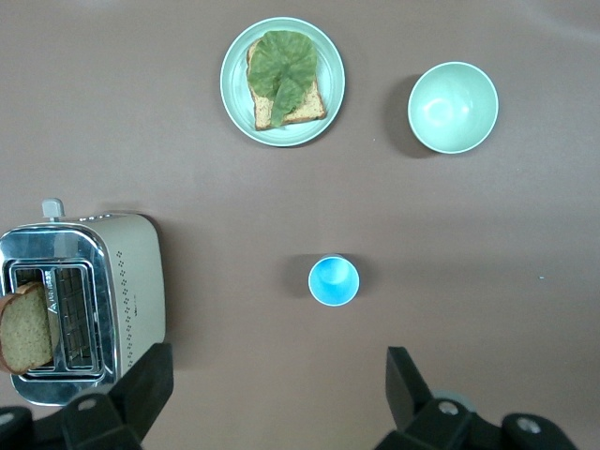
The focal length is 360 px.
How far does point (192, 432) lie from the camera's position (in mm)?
682

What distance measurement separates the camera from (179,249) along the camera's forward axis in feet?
2.096

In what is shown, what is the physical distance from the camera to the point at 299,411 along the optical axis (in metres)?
0.671

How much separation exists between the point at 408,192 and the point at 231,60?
364 mm

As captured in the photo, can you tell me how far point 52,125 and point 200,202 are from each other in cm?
28.4

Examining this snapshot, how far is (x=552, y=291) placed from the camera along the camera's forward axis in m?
0.631

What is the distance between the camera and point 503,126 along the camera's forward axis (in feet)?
1.968

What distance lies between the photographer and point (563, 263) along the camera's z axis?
62.5 centimetres

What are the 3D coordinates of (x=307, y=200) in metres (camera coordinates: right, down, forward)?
(0.009, -0.049, 0.623)

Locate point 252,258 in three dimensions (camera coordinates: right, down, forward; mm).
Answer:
(-88, 51, 638)

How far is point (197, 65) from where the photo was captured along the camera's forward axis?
1.967 feet

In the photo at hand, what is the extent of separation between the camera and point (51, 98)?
612 mm

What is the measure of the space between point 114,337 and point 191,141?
1.082 feet

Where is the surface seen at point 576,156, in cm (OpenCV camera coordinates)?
(45.7, -12.2, 60.3)

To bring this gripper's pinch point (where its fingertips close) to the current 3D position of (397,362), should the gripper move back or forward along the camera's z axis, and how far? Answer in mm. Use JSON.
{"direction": "back", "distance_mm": 29}

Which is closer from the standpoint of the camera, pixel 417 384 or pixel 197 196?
pixel 417 384

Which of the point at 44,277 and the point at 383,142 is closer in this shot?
the point at 44,277

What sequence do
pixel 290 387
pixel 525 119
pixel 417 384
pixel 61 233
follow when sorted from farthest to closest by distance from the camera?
pixel 290 387 → pixel 525 119 → pixel 61 233 → pixel 417 384

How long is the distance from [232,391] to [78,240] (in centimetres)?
38.8

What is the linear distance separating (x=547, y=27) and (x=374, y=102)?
29.7 centimetres

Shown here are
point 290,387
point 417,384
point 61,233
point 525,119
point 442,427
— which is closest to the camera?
point 442,427

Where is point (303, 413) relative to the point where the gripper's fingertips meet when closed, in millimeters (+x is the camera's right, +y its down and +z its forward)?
(11, 281, 507)

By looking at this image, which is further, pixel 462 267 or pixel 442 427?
pixel 462 267

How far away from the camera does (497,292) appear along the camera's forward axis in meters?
0.635

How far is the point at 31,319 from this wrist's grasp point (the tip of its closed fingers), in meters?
0.455

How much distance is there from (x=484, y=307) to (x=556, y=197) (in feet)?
0.735

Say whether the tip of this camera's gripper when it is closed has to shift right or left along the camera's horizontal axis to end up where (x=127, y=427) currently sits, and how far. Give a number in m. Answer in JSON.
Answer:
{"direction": "left", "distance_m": 0.033}
